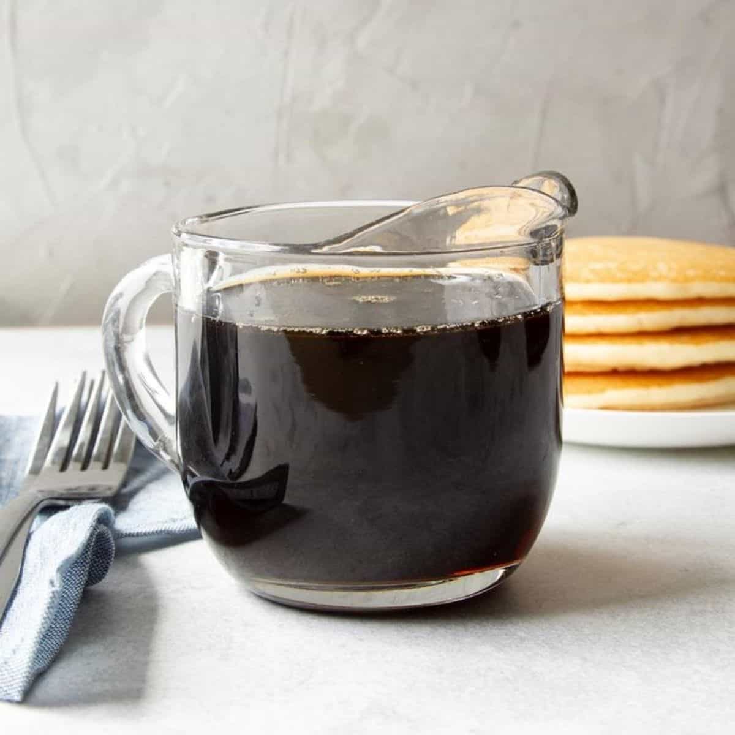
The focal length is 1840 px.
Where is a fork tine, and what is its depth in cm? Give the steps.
Position in the image: (65, 429)
Opposite edges: (51, 469), (85, 372)
Apparent size = sqrt((85 - 51)^2 + (469 - 372)^2) = 103 px
Physical size ≈ 2.9 cm
Depth = focal length * physical size / apparent size = 1840 * 2.9 / 103 = 51.8 cm
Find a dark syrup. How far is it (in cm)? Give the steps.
Position in the image: (371, 445)
Opposite edges: (180, 451), (559, 440)
Apparent size = sqrt((559 - 180)^2 + (451 - 440)^2) = 379 px
Physical size ≈ 8.4 cm
Depth = focal length * physical size / apparent size = 1840 * 8.4 / 379 = 40.8 cm
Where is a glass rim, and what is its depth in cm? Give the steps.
Position in the image: (312, 247)
Opposite edges: (171, 230), (562, 227)
Apparent size = sqrt((562 - 171)^2 + (230 - 227)^2) = 391 px
Physical size ≈ 8.8 cm
Depth = focal length * physical size / apparent size = 1840 * 8.8 / 391 = 41.4 cm
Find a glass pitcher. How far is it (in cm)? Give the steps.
Position in the image: (360, 389)
Opposite edges: (132, 426), (558, 353)
Apparent size = sqrt((558 - 132)^2 + (426 - 353)^2) = 432 px
Physical size ≈ 9.6 cm
Depth = focal length * physical size / apparent size = 1840 * 9.6 / 432 = 40.9 cm
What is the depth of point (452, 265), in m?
0.395
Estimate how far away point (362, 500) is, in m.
0.401
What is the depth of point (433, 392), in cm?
39.9
